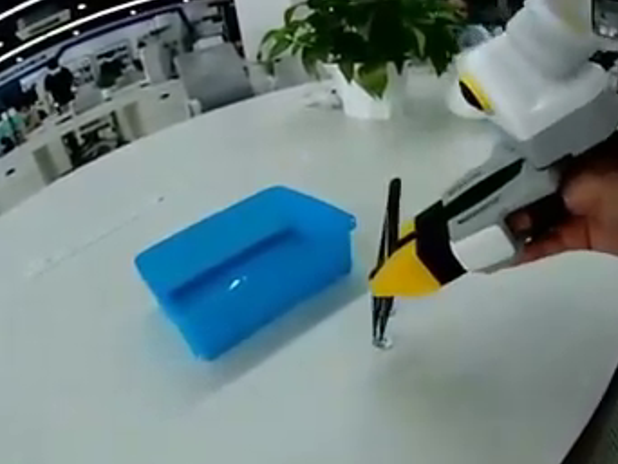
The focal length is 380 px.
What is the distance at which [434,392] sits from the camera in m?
0.224

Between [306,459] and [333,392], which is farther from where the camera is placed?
[333,392]

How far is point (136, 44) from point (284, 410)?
6.033m

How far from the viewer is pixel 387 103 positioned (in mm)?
738

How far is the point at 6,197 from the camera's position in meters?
1.907

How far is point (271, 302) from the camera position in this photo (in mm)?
293

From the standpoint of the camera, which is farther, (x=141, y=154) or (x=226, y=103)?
(x=226, y=103)

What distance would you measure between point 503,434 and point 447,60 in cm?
68.8

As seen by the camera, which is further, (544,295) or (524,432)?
(544,295)

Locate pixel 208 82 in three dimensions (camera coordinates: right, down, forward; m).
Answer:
(-0.651, -1.031, 2.361)

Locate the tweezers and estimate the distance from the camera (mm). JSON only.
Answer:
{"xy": [393, 212], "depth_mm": 237}

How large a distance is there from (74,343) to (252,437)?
0.226 metres

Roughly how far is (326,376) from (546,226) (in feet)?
0.573

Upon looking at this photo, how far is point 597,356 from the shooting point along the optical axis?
22.0 cm

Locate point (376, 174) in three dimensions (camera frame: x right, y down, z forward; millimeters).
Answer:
(93, -82, 523)

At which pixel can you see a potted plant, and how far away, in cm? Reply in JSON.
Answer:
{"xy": [373, 29], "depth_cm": 57.7}

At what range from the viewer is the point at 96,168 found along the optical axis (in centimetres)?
86.7

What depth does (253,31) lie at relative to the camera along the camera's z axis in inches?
120.24

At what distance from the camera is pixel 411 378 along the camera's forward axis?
0.779 feet
